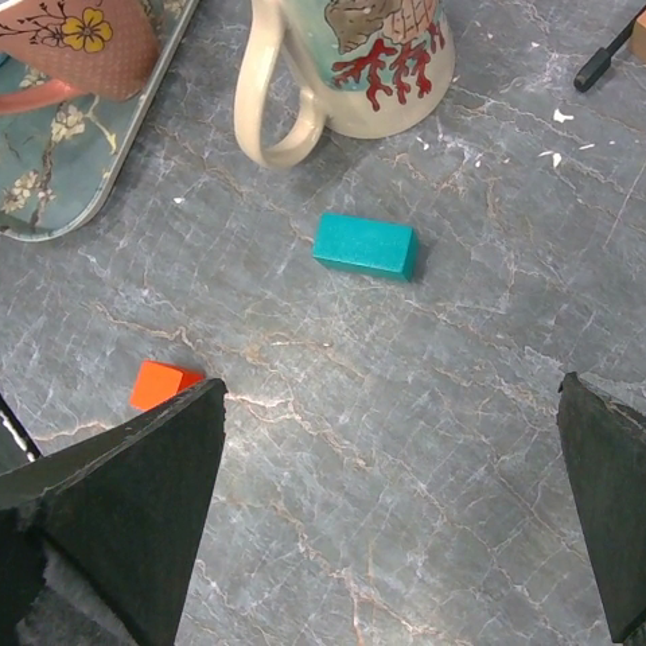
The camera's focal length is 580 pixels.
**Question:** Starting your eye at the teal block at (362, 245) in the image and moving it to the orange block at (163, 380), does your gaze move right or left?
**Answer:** Left.

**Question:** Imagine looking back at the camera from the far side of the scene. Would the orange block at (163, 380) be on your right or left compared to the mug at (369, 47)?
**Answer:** Right.

